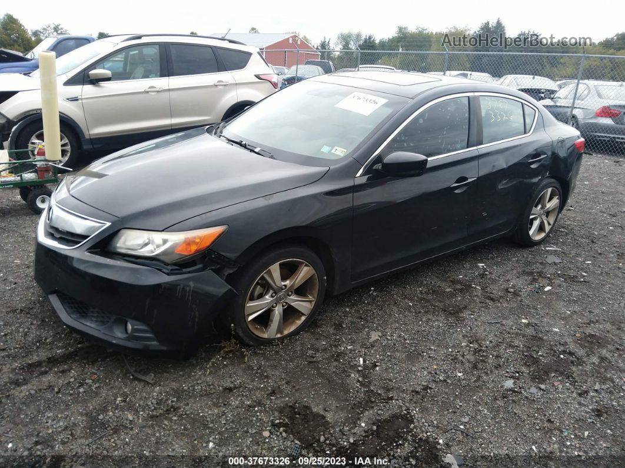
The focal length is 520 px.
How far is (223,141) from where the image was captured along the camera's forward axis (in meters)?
3.97

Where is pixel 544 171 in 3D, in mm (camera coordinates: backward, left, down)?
(-4840, -2155, -586)

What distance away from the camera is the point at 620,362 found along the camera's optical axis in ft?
11.3

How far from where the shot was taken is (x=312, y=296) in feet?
11.3

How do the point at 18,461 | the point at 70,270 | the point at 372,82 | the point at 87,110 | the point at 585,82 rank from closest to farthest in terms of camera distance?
1. the point at 18,461
2. the point at 70,270
3. the point at 372,82
4. the point at 87,110
5. the point at 585,82

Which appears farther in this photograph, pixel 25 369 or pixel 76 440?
pixel 25 369

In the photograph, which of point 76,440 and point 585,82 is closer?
point 76,440

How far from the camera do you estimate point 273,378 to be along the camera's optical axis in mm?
3043

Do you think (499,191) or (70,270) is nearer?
(70,270)

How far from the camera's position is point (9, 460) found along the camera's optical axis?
2369mm

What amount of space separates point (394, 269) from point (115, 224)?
200 centimetres

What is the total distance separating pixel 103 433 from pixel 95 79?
5.56 meters

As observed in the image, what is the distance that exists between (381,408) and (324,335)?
77cm

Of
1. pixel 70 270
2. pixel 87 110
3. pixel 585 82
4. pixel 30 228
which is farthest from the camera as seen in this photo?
pixel 585 82

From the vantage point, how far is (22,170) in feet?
17.9

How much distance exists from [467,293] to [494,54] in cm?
908

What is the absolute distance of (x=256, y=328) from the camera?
322 centimetres

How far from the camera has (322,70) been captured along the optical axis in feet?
55.4

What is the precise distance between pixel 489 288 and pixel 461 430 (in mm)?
1899

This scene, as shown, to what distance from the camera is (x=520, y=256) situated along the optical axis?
508 centimetres

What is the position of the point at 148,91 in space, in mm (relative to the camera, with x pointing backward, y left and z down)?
(-7223, 2284, -1978)

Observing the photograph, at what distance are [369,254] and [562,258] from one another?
2533 mm

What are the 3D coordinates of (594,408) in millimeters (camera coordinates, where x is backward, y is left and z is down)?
(-2990, -1622, 1001)
